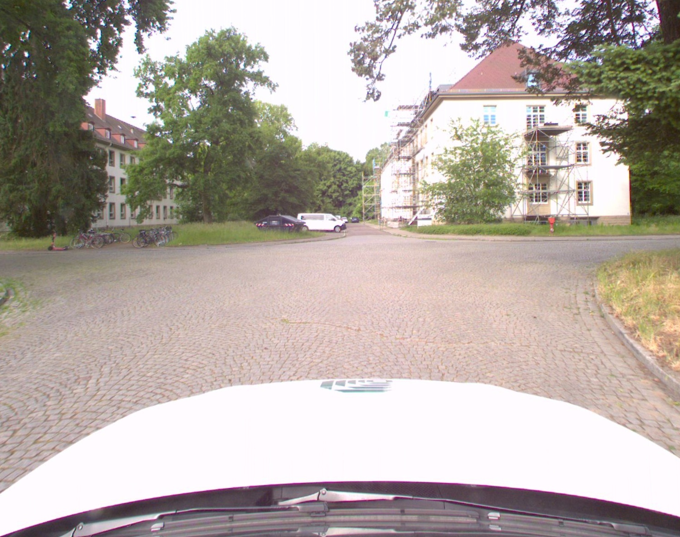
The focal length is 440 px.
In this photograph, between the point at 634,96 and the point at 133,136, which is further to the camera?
the point at 133,136

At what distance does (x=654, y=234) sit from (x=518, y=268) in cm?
1948

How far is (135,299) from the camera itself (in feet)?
29.3

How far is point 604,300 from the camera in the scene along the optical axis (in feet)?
23.0

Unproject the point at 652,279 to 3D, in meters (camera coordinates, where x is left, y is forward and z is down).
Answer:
(-5.12, 7.24, 0.16)

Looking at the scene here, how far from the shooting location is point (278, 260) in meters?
15.8

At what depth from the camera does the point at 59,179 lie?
30512 millimetres

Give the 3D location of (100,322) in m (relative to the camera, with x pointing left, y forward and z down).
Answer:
(3.62, 6.98, 0.77)

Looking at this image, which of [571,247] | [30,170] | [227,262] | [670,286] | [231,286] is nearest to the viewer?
[670,286]

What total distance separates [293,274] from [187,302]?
3.94m

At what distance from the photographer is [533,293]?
8691mm

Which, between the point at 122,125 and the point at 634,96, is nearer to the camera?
the point at 634,96

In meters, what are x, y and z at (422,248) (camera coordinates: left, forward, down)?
(-3.74, 20.02, -0.94)

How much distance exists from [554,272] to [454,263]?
2.85m

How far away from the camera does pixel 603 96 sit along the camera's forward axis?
5.81 metres

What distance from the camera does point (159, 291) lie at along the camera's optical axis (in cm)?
978

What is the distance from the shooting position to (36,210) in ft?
110

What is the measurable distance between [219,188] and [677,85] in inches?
1760

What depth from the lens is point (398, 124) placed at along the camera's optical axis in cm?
5278

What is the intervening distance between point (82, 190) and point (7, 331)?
3038 cm

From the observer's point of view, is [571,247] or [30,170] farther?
[30,170]

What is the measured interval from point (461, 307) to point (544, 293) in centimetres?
237

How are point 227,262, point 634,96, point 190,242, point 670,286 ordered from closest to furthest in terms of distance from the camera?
point 634,96, point 670,286, point 227,262, point 190,242
